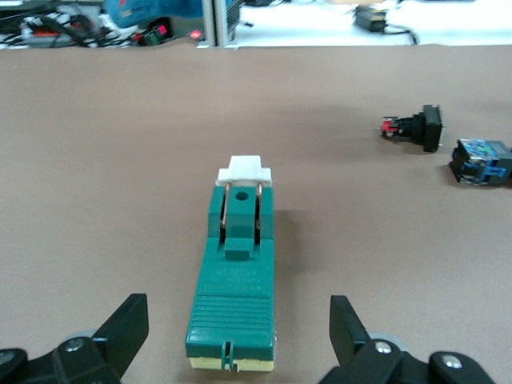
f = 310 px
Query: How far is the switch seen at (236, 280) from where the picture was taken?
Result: ~17.0 centimeters.
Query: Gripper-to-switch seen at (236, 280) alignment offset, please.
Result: Left: 0.2 centimeters, up: 1.5 centimeters.
